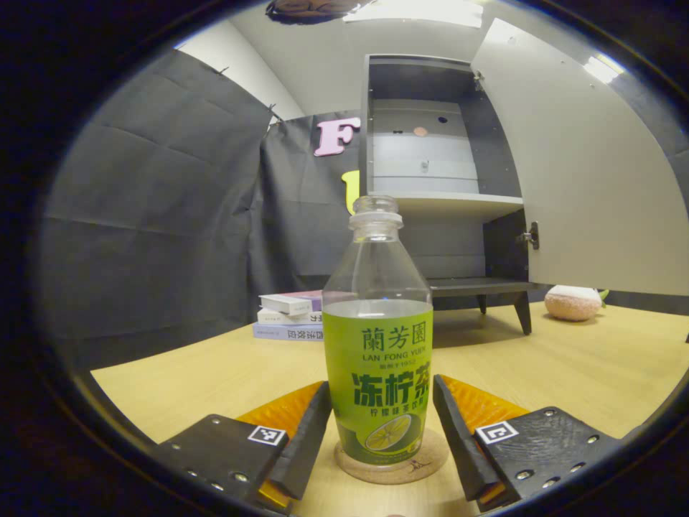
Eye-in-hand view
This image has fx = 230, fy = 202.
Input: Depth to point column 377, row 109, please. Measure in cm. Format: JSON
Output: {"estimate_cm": 38.9}
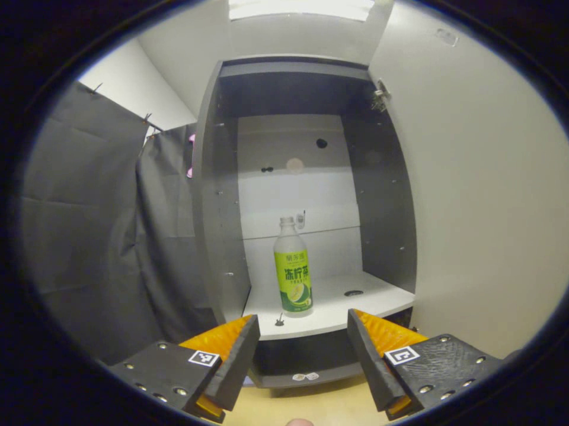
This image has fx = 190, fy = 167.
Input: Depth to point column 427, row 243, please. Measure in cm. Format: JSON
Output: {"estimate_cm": 27.4}
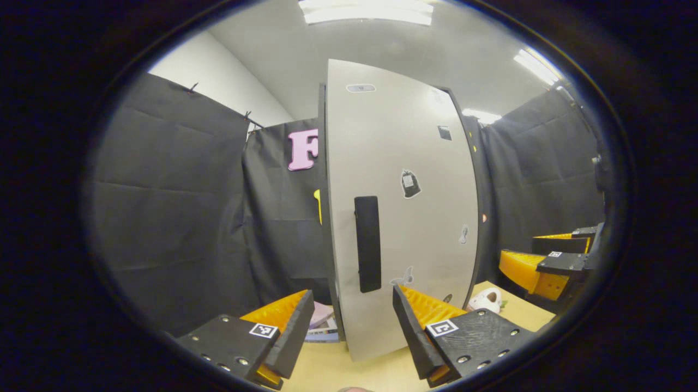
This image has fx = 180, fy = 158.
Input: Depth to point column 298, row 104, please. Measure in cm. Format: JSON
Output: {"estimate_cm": 137.2}
